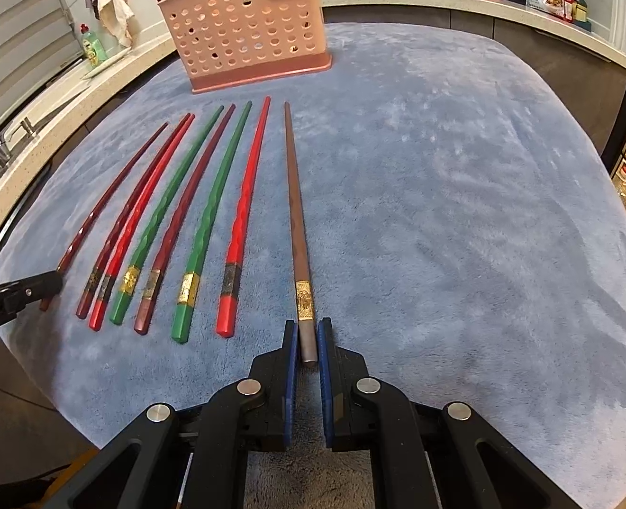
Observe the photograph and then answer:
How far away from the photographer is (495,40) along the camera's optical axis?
0.498 meters

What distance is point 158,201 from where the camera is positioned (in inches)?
8.06

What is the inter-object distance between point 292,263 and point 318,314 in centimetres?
3.3

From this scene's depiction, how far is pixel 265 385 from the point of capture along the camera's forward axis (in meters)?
0.079

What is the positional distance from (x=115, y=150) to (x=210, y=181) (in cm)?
19.2

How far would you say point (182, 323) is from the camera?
0.454ft

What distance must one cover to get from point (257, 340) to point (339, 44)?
42.6 centimetres

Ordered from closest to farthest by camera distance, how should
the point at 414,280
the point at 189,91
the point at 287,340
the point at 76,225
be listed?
the point at 287,340 < the point at 414,280 < the point at 76,225 < the point at 189,91

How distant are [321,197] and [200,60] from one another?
0.274m

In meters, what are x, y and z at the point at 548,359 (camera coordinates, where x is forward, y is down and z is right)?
(0.101, 0.050, 0.113)

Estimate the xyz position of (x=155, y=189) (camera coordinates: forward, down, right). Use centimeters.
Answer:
(21.5, -5.4, -13.0)

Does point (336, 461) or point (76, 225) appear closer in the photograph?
point (336, 461)

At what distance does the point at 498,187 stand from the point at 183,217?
0.211m

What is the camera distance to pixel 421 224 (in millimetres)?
154

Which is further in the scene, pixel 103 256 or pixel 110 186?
pixel 110 186

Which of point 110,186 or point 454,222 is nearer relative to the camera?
point 454,222

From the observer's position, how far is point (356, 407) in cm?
7.1

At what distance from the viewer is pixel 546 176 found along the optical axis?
0.159 metres

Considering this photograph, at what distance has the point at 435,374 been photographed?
0.363 feet

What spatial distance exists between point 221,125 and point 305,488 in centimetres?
27.9

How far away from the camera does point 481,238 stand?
5.63 inches

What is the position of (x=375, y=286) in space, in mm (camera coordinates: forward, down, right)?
(139, 15, 30)

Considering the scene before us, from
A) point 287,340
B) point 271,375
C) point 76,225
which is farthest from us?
point 76,225
